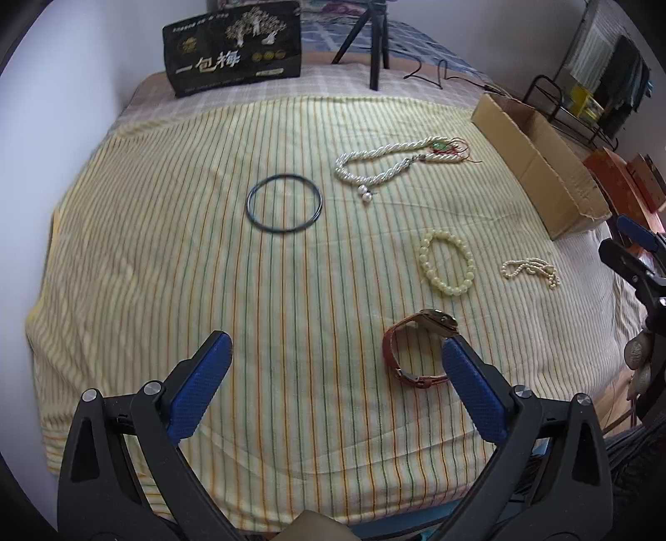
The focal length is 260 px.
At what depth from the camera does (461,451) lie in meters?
0.143

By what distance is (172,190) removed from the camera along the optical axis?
0.729 feet

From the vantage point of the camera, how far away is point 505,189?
275mm

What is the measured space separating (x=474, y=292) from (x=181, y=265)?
258 millimetres

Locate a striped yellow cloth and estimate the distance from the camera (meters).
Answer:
[166,291], 0.179 meters

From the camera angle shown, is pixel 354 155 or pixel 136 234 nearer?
pixel 136 234

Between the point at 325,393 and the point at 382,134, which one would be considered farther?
the point at 382,134

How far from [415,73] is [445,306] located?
1.679 ft

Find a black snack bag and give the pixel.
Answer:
(233, 47)

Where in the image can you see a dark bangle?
[285, 203]

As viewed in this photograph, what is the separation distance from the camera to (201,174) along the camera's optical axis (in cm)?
23.4

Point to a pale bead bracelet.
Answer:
(447, 263)

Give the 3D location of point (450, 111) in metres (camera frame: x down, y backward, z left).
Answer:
(-0.260, -0.352, -0.199)

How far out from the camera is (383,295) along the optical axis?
19.9 cm

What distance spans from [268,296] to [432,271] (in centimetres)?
13.6

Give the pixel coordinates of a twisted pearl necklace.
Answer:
(383, 165)

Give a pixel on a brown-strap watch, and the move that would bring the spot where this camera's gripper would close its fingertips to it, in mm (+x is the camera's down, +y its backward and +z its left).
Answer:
(416,349), offset (32, -52, -64)

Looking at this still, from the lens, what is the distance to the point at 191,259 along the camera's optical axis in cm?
19.4

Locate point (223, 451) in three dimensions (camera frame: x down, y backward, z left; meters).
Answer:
(0.133, -0.132, 0.078)

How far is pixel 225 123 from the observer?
276 mm

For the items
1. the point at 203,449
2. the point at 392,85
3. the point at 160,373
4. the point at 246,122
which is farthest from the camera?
the point at 392,85

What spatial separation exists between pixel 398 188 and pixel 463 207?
7.8 cm

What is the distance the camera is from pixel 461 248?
22.2cm
